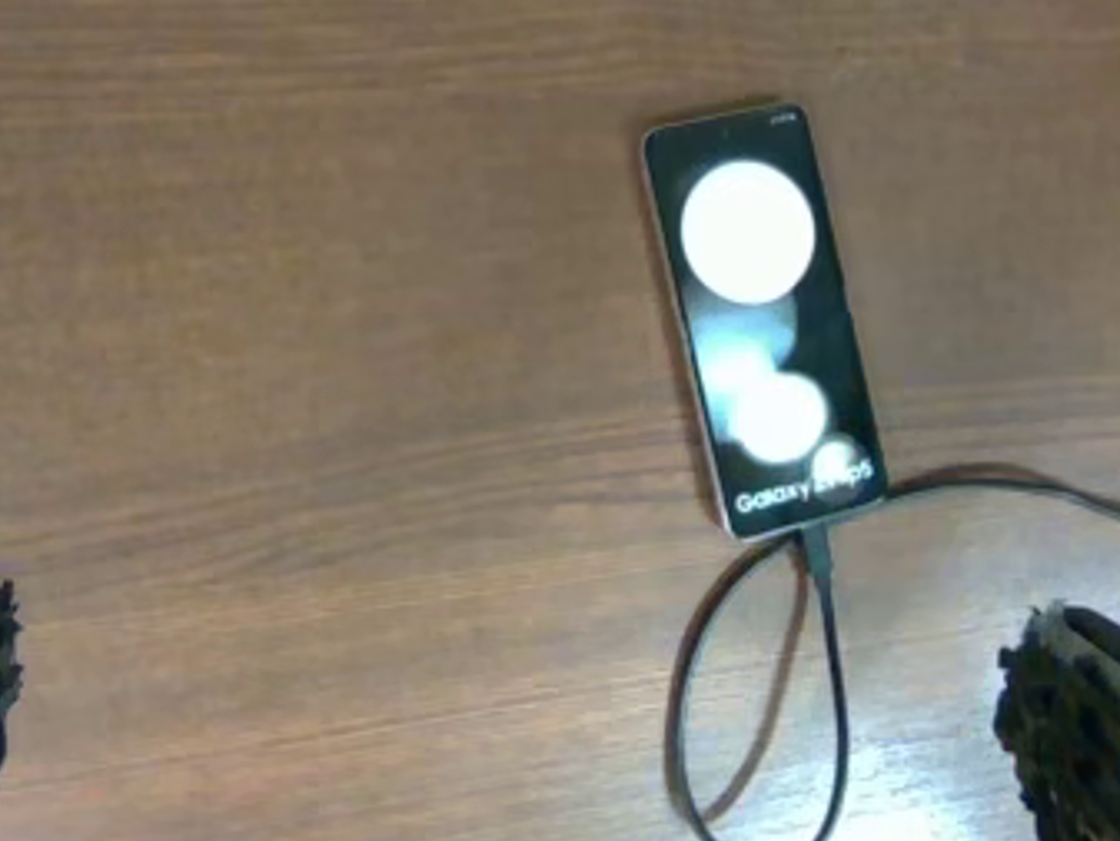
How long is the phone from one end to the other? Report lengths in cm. 16.6 centimetres
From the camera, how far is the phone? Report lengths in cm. 42.8 centimetres
